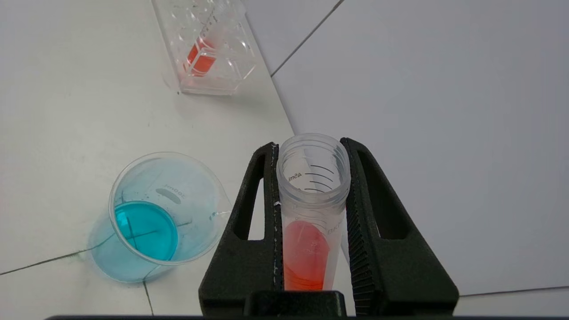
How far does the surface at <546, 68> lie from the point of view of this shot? 10.2 inches
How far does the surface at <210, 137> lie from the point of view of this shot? 14.3 inches
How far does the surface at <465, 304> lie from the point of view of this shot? 12.9 inches
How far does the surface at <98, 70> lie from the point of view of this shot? 12.2 inches
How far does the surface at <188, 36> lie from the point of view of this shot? 14.2 inches
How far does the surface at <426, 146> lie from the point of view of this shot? 13.3 inches
